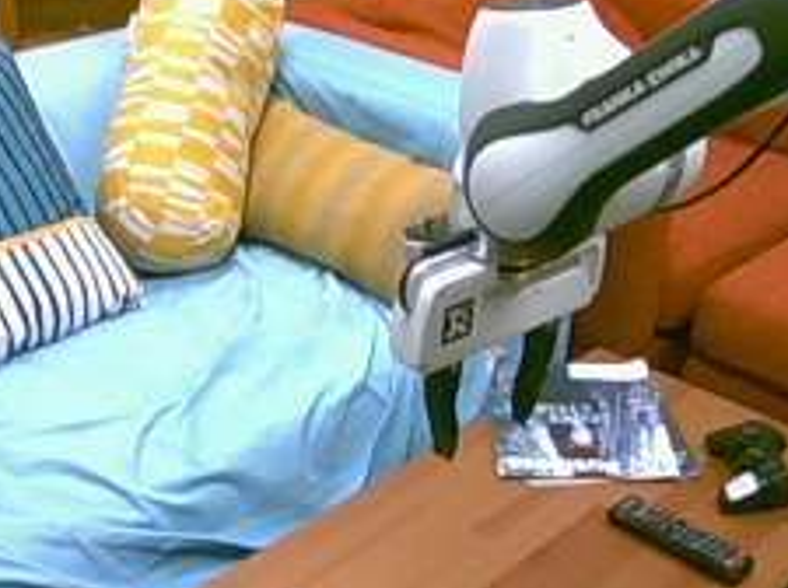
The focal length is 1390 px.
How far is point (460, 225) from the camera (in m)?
1.00
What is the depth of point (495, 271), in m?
1.01
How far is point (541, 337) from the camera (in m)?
1.10
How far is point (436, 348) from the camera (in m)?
1.01
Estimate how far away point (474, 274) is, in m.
1.00
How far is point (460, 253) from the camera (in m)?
1.00
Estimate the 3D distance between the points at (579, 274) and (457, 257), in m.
0.13
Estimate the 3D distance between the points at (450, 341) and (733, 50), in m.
0.33
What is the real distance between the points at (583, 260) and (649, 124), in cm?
30.0
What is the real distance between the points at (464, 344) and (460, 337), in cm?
0.8
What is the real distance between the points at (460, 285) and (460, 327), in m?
0.04
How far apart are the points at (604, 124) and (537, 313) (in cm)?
28.5
